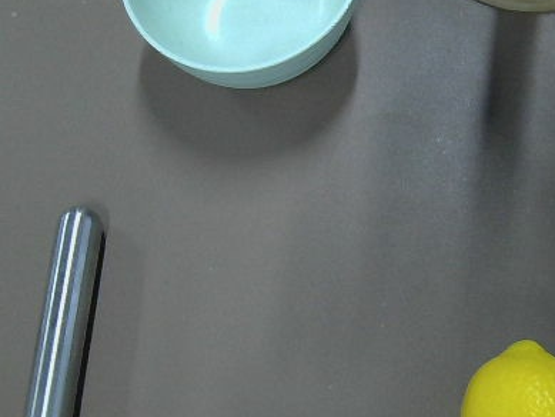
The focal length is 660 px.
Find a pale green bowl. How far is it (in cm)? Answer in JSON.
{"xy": [241, 24], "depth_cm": 40.5}
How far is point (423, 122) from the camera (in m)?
0.388
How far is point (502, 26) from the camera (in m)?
0.396
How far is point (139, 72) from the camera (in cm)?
41.1
